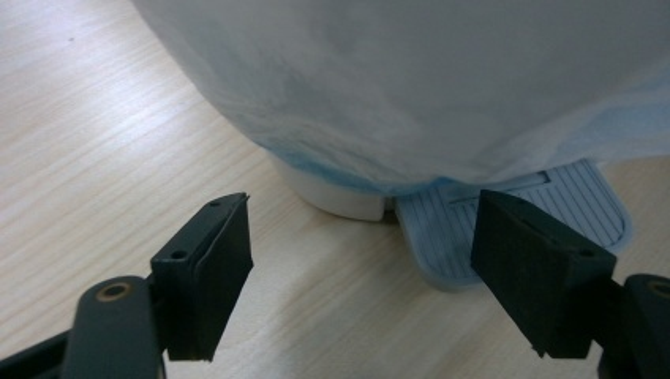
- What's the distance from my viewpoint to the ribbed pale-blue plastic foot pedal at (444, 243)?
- About 12.0 centimeters.
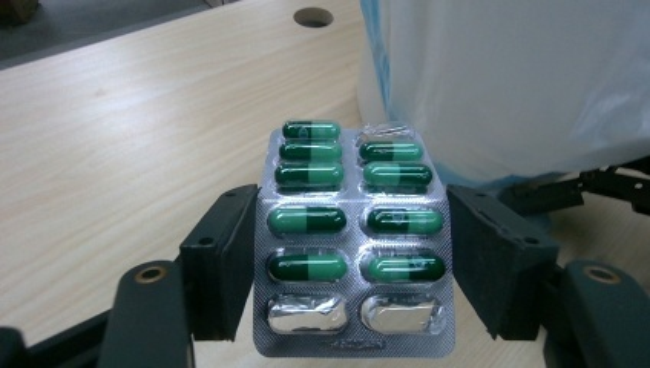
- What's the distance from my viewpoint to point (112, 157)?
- About 26.6 centimeters.
